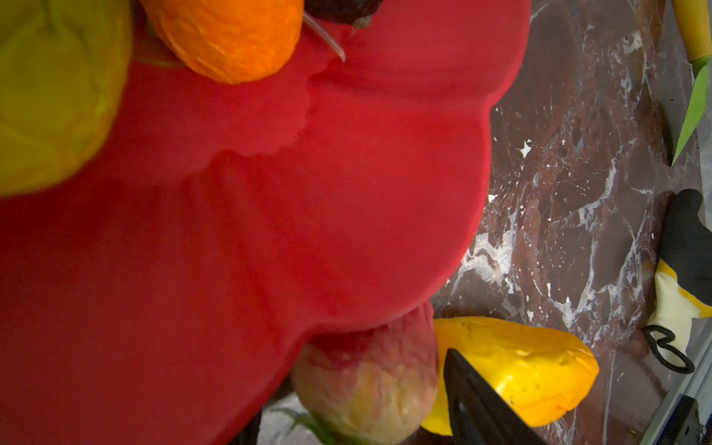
Suppose the yellow-orange oblong fruit located at (236,39) gets flicked horizontally so it crosses the whole picture before leaving. Does it go left or right?
Answer:
right
Mirror the photo across its vertical centre line. From the yellow-orange oblong fruit located at (236,39), which way is the green-yellow oblong fruit located at (65,40) now, left or right?
Answer:
right
